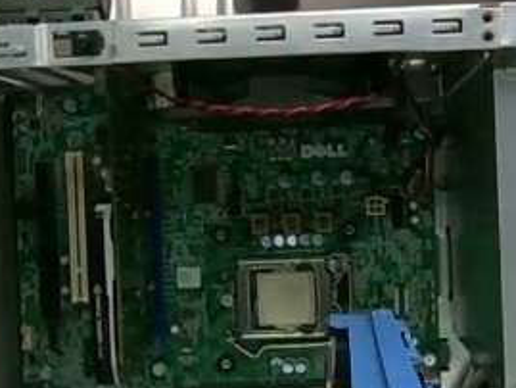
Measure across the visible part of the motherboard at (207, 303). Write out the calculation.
Real span ≈ 24.1 cm
Opposite edges: (21, 311), (437, 295)
Span in pixels = sqrt((437 - 21)^2 + (311 - 295)^2) = 416 px
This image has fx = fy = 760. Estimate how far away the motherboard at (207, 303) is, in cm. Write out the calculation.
Distance = focal length * real span / span in pixels = 760 * 24.1 / 416 = 44.0 cm
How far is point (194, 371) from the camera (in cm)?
43.9
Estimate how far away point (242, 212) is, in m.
0.438
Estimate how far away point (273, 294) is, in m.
0.435
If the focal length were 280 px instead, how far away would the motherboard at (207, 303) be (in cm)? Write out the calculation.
Distance = focal length * real span / span in pixels = 280 * 24.1 / 416 = 16.2 cm
